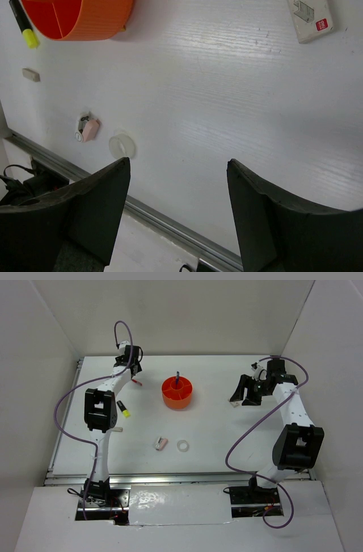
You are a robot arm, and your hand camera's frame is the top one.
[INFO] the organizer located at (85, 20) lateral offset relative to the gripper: 11.6 cm to the left
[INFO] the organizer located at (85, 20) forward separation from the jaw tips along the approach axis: 19.1 cm
